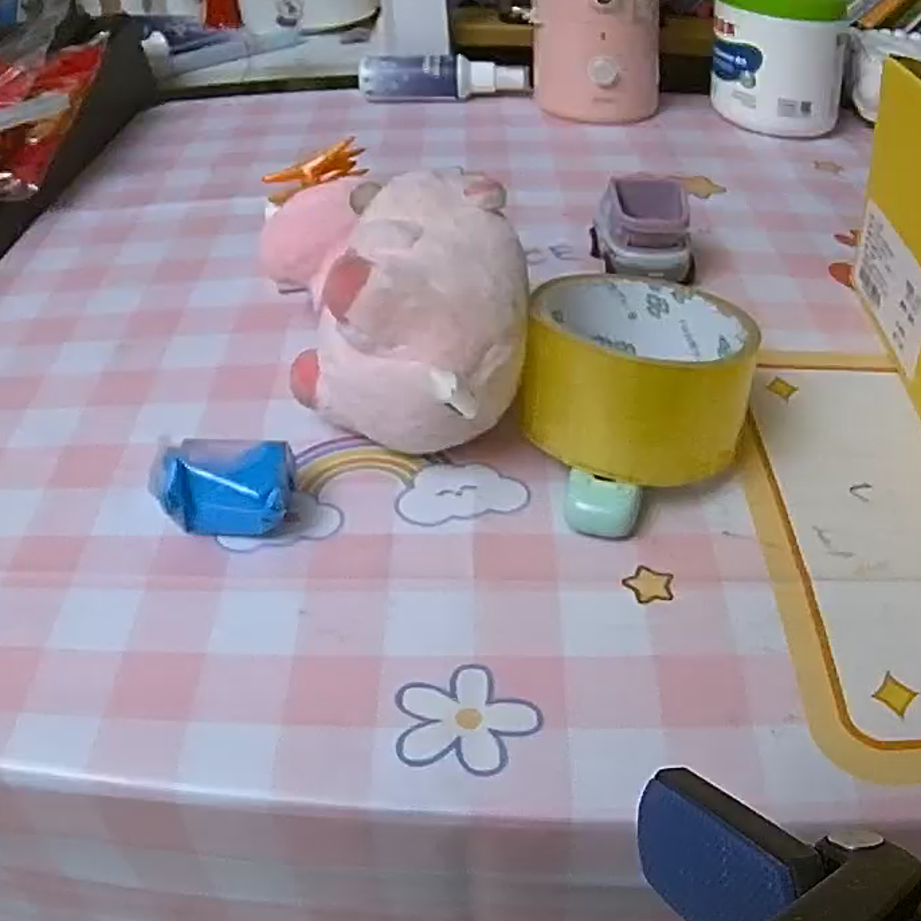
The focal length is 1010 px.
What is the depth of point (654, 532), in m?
0.320
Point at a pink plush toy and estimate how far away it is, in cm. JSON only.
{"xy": [410, 304], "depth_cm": 30.6}
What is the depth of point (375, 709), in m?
0.281
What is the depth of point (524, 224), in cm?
50.0
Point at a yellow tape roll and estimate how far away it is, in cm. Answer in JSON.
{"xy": [638, 377], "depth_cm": 30.0}
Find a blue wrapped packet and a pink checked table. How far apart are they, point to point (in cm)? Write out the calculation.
Blue wrapped packet: at (224, 486), depth ≈ 32.7 cm
Pink checked table: at (180, 631), depth ≈ 31.0 cm
Gap in the image plane ≈ 4.7 cm
Depth gap = 32.7 − 31.0 = 1.7 cm
Total distance = √(gap in the image plane² + depth gap²) = √(4.7² + 1.7²) = 5.0 cm
